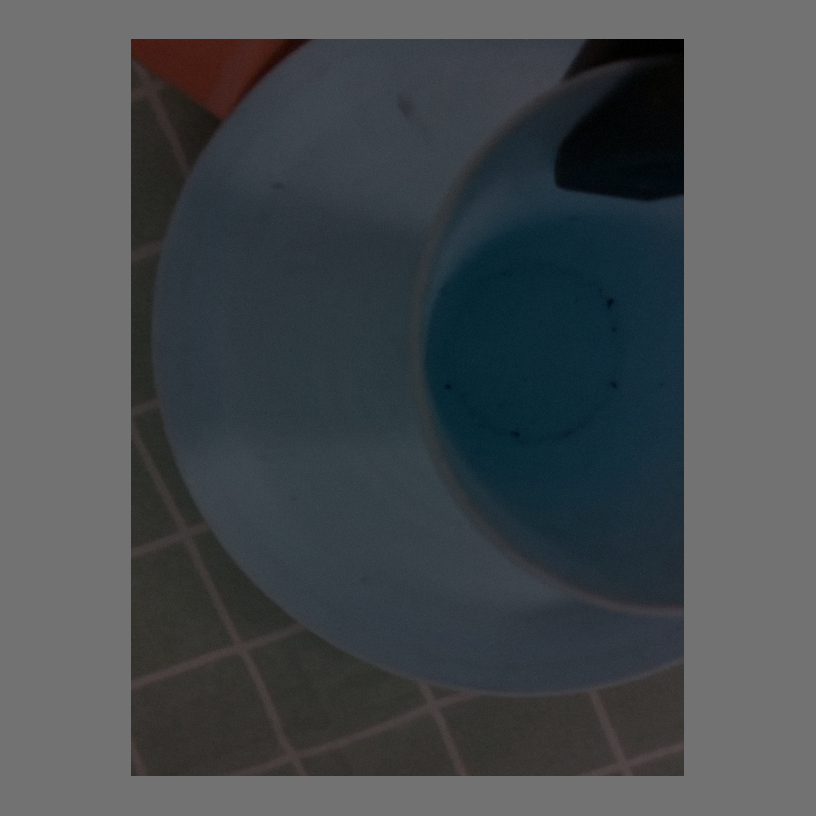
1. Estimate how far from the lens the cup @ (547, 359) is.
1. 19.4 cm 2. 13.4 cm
1
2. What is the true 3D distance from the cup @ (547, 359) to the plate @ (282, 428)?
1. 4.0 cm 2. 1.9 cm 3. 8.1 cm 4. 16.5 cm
3
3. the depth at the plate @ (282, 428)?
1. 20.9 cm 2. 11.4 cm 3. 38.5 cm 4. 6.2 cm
1
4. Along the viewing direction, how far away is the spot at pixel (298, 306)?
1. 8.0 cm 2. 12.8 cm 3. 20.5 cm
3
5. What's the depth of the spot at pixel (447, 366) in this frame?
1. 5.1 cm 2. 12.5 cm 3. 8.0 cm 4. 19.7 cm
4
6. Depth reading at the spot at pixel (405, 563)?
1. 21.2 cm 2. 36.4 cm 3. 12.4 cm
1
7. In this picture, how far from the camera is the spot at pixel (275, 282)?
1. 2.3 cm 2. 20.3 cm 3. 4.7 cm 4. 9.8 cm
2
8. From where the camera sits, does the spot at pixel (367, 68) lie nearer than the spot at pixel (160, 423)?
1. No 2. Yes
2
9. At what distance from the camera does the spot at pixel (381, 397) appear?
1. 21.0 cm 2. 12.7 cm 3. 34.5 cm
1
